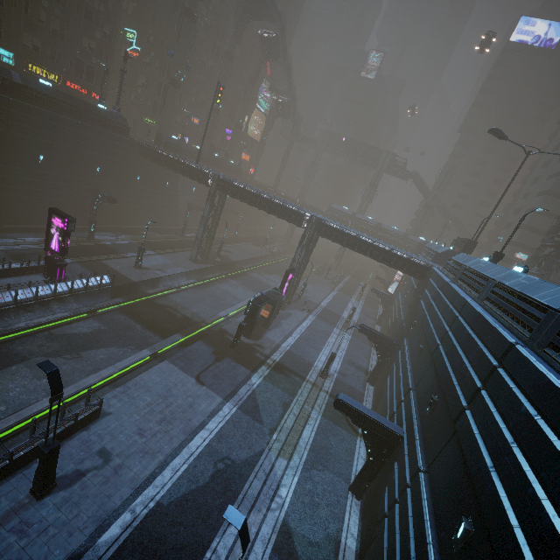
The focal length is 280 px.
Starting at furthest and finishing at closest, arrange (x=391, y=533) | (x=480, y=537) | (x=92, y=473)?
(x=92, y=473) > (x=391, y=533) > (x=480, y=537)

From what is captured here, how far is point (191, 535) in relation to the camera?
443 inches

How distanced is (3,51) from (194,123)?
104 ft

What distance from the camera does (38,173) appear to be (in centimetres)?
2923

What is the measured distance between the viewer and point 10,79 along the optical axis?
2473 cm

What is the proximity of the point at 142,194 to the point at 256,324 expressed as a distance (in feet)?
94.7

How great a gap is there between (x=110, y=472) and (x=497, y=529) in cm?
1388

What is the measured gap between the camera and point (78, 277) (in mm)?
24812

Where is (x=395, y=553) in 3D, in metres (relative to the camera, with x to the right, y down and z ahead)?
(4.00, 9.42, 9.65)

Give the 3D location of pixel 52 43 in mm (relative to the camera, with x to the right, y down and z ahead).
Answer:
(-27775, -28952, 34250)

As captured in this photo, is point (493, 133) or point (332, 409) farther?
point (493, 133)

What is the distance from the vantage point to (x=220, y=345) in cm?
2348

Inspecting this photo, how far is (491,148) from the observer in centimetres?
7188

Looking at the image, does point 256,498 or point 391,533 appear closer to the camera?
point 391,533

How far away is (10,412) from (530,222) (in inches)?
2621

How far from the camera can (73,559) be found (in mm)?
9477

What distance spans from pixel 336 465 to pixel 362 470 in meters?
2.21

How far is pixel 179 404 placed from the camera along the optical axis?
54.7 feet

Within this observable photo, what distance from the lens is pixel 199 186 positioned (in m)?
52.4

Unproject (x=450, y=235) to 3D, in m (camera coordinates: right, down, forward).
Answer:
(46.80, -12.15, 77.00)

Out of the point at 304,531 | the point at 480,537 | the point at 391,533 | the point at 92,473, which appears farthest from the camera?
the point at 304,531

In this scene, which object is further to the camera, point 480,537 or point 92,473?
point 92,473

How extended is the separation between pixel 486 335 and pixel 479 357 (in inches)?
38.5
